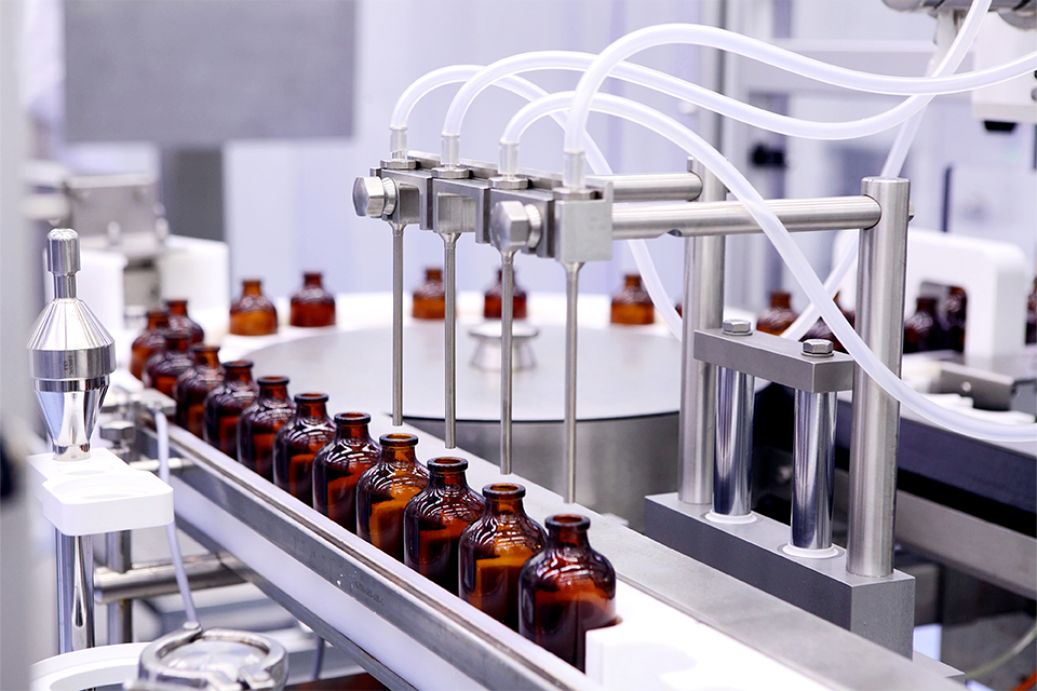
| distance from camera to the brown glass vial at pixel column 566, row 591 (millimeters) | 819 |
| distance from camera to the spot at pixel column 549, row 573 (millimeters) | 824 |
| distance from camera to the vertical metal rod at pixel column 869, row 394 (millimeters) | 897 |
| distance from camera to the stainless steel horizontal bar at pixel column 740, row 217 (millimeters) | 851 |
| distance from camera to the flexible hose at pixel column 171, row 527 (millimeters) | 1043 |
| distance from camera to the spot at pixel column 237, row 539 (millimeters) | 1086 |
